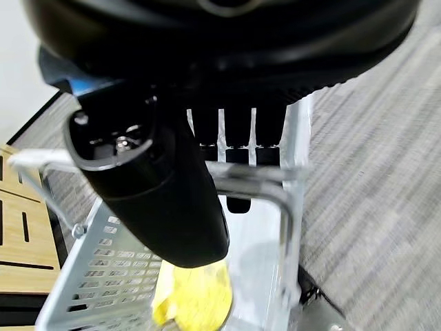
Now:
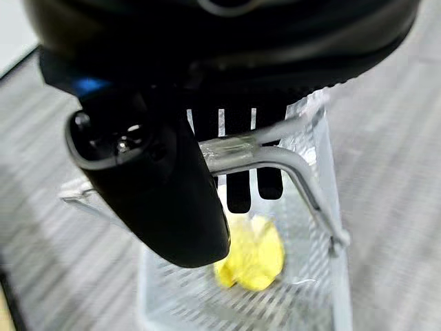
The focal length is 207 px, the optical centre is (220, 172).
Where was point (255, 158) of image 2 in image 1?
moved
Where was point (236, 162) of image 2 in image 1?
moved
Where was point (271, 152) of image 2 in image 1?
moved
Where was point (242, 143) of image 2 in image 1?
moved
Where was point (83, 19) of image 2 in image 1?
on the gripper
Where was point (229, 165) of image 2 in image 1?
moved
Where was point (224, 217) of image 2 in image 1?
on the gripper
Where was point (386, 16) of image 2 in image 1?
on the gripper
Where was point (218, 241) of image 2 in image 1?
on the gripper
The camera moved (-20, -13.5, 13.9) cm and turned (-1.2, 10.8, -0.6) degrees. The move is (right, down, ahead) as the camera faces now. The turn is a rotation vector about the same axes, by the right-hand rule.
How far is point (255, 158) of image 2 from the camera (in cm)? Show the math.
Match in image 1: it moved, so can't triangulate
Depth by eye ≈ 9.0 cm
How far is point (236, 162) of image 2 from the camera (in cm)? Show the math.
Match in image 1: it moved, so can't triangulate
Depth by eye ≈ 9.1 cm
